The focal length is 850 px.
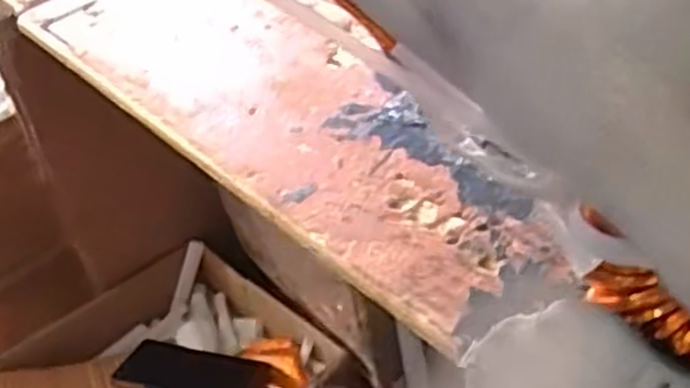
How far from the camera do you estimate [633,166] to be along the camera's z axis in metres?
0.160

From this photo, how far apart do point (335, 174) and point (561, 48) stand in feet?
1.057

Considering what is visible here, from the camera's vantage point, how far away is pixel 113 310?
109.2 cm

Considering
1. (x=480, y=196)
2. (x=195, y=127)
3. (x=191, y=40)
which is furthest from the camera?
(x=191, y=40)

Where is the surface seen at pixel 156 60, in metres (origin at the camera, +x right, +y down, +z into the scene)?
(-0.135, -0.096, 0.639)

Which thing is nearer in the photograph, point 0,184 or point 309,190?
point 309,190

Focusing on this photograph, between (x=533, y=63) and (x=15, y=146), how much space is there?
0.952 metres

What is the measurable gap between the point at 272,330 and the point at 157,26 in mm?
494

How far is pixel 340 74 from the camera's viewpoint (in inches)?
22.59

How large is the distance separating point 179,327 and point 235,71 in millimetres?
563

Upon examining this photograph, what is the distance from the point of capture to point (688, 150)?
0.514 feet

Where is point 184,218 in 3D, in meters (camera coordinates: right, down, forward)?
(-0.186, 0.029, 1.023)

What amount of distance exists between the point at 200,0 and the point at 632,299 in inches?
20.64

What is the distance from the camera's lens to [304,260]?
92.0 centimetres

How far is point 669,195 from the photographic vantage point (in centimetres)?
15.6

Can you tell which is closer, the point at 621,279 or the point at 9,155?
the point at 621,279

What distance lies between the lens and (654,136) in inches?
6.23

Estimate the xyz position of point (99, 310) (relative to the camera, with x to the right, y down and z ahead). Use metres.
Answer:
(-0.300, 0.144, 1.086)

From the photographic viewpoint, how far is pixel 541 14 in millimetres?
175

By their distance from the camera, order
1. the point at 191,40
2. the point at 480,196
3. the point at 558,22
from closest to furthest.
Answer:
the point at 558,22 < the point at 480,196 < the point at 191,40

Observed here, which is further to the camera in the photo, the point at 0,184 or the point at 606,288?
the point at 0,184

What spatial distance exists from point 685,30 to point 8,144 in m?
0.979

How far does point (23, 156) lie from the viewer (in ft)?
3.378
